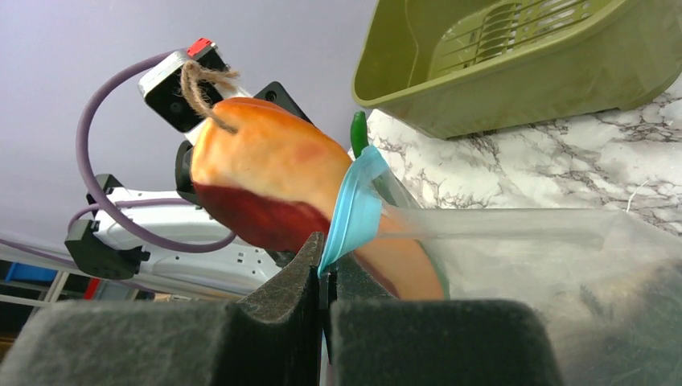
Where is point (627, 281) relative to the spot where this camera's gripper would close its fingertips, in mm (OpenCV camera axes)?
(261, 58, 159)

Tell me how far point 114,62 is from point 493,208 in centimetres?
65.4

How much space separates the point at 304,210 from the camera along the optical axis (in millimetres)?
149

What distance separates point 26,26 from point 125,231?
1.323ft

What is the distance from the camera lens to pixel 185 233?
1.304 ft

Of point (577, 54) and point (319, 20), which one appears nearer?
point (577, 54)

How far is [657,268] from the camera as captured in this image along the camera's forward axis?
305 millimetres

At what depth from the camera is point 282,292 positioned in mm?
83

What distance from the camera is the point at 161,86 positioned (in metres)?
0.225

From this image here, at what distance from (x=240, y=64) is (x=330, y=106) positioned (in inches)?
8.29

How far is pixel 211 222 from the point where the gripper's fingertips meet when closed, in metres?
0.273

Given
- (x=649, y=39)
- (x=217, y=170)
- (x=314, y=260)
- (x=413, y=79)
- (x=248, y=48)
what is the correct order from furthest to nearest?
(x=248, y=48) > (x=413, y=79) > (x=649, y=39) > (x=217, y=170) > (x=314, y=260)

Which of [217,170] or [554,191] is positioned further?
[554,191]

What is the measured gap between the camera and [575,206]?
38.7cm

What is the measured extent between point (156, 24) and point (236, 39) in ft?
0.437

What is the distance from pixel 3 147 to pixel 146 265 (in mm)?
359

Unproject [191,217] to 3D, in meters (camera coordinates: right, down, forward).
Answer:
(-0.169, 0.025, 0.385)

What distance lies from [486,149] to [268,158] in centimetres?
43.9

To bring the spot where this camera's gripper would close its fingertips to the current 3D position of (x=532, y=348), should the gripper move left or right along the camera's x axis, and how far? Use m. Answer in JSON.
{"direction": "right", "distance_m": 0.024}

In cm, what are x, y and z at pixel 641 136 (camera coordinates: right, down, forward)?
(31.3, -6.2, 36.2)

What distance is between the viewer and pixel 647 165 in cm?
34.9

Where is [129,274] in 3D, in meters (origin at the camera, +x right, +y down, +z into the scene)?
(-0.280, 0.104, 0.452)

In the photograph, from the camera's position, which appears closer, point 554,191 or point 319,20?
point 554,191

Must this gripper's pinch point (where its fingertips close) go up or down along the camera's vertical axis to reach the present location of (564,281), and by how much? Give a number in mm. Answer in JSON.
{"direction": "down", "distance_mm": 62}

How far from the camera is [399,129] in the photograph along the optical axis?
690mm

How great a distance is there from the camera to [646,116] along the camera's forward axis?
36.4 cm

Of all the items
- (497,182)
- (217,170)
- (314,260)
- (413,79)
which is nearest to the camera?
(314,260)
